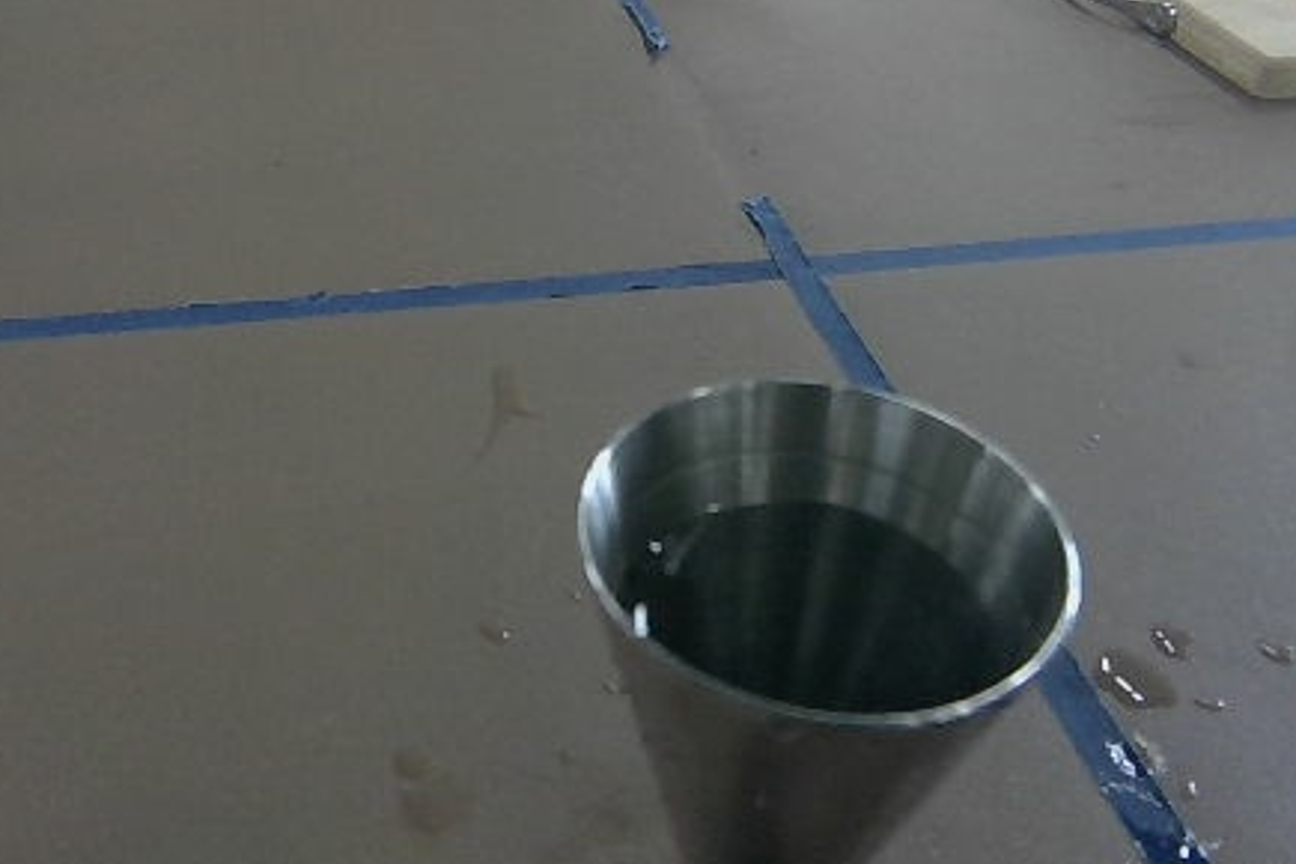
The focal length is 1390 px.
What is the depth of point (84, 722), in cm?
25.2
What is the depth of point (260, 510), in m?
0.302
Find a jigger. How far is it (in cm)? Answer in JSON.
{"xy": [832, 579], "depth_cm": 15.6}
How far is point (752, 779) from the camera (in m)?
0.134
